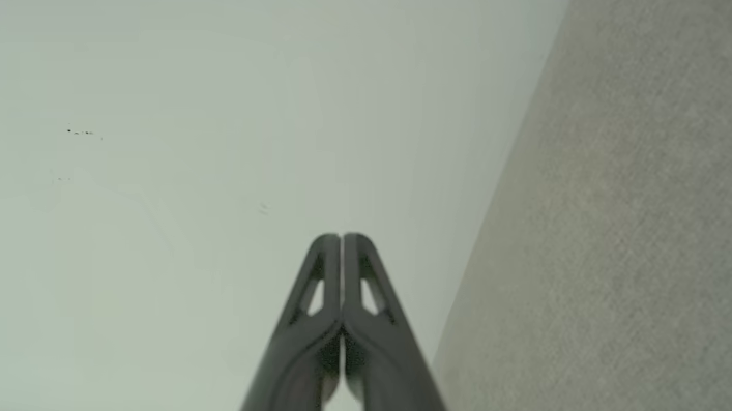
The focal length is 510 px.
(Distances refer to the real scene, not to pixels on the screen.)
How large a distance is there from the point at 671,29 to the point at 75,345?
3.238 ft

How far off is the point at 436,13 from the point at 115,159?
0.47m

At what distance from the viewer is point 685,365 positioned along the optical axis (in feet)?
0.66

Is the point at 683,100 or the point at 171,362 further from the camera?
the point at 171,362

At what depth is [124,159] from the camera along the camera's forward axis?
69.0cm

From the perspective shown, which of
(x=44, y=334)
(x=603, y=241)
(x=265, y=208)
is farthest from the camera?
(x=44, y=334)

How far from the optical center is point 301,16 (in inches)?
22.79

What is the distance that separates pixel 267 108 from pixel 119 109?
0.20 meters

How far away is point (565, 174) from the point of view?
0.32m

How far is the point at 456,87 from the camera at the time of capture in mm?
624

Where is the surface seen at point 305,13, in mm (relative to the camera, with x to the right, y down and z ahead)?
(-70, -220, 577)

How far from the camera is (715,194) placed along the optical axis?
0.649 ft

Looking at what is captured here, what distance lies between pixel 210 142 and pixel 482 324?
0.43m

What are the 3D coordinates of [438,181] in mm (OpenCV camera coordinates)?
(98, -34, 699)

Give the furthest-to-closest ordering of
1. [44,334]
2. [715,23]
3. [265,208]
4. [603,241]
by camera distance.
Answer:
[44,334] → [265,208] → [603,241] → [715,23]

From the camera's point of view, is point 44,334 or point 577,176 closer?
point 577,176

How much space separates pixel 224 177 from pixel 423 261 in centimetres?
32.4

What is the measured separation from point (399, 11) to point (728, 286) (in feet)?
1.55

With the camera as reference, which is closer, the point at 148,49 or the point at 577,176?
the point at 577,176

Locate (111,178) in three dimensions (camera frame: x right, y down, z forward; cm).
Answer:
(-37.0, -4.1, 70.8)

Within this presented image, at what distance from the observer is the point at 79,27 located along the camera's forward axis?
59.3 centimetres

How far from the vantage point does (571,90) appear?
1.091ft

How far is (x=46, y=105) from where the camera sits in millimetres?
649
